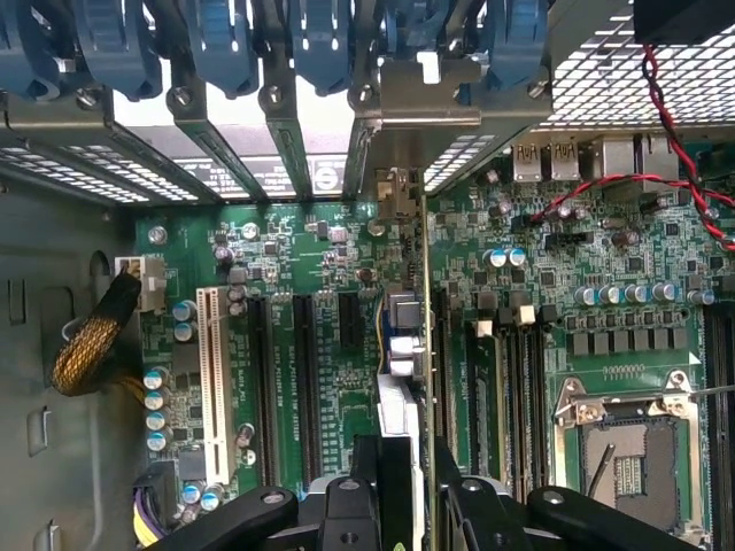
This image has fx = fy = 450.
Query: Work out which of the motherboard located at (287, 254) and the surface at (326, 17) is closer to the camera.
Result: surface at (326, 17)
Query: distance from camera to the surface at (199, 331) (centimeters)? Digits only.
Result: 20.5
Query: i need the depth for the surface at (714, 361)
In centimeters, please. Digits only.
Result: 22.4
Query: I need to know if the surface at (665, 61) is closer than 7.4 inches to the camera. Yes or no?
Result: Yes.
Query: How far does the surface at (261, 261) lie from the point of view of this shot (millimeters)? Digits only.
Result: 209
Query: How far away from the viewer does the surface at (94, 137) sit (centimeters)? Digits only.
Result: 10.5
